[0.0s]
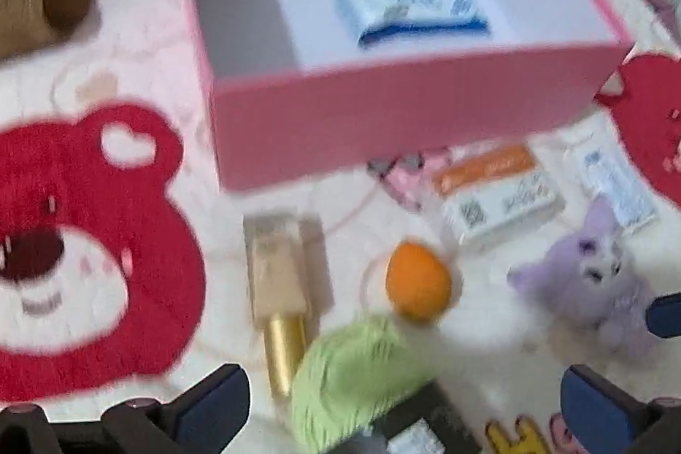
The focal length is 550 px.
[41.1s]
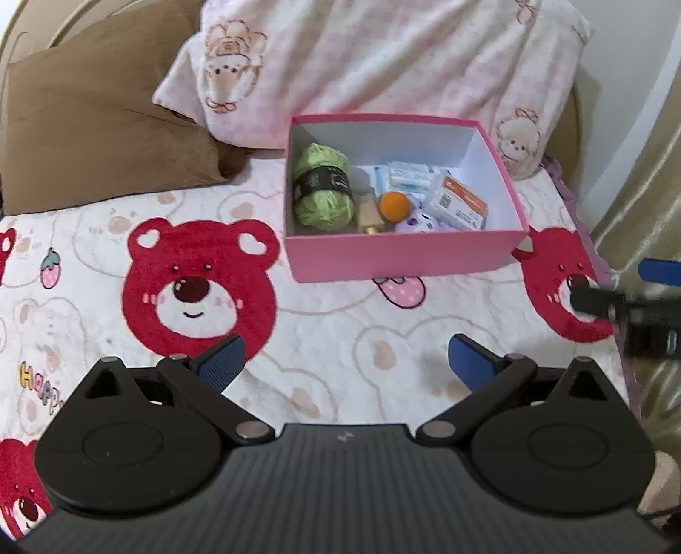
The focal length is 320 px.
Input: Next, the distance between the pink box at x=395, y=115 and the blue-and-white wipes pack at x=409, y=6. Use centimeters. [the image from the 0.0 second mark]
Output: 15.4
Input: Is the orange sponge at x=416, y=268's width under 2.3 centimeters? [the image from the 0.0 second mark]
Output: no
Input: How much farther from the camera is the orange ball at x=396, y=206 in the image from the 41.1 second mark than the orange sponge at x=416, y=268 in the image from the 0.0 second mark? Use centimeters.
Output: 8.8
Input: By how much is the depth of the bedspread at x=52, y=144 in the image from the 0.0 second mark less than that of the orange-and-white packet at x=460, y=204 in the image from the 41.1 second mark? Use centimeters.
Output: 8.9
